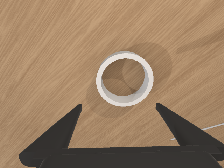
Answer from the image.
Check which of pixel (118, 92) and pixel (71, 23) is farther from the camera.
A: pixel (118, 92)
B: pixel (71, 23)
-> A
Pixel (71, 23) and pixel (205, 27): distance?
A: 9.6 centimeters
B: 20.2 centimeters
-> B
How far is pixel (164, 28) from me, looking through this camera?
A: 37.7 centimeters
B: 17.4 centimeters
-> B
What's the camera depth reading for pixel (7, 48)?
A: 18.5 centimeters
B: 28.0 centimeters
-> A
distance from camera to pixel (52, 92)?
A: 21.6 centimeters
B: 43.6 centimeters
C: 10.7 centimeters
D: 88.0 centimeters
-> A
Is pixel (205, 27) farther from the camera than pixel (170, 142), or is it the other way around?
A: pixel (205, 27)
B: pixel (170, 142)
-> B
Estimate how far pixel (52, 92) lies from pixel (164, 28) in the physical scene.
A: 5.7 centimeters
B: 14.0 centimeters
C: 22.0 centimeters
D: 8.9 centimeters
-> C
